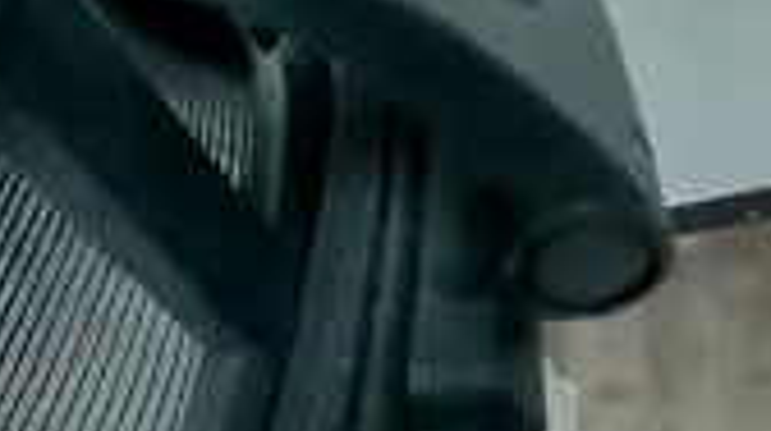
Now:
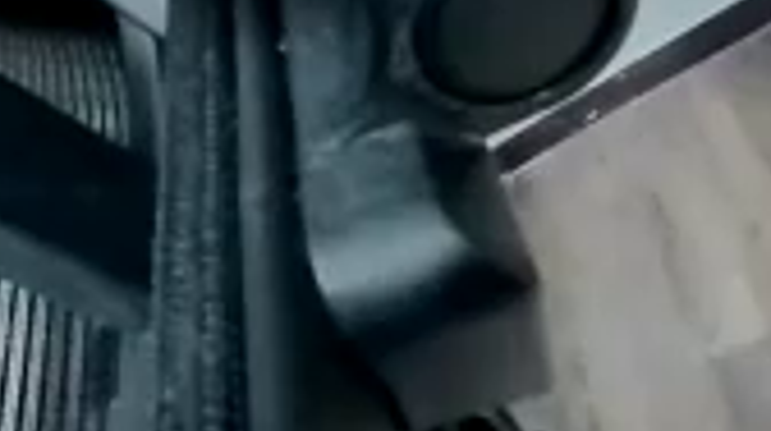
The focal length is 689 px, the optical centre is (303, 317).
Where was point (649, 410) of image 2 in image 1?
out of view
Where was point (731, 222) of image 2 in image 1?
out of view
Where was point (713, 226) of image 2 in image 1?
out of view
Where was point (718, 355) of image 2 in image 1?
out of view
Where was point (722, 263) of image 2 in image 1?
out of view
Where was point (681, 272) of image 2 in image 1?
out of view
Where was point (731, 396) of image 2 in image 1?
out of view
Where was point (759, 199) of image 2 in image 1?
out of view
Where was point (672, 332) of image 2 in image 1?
out of view
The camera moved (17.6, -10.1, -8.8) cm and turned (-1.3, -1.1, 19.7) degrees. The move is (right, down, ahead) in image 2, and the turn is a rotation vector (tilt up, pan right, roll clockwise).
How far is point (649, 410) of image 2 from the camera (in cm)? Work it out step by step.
Same point in image 1: out of view, so can't triangulate
Depth by eye ≈ 94.4 cm
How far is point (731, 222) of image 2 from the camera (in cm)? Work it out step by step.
Same point in image 1: out of view, so can't triangulate
Depth by eye ≈ 92.0 cm
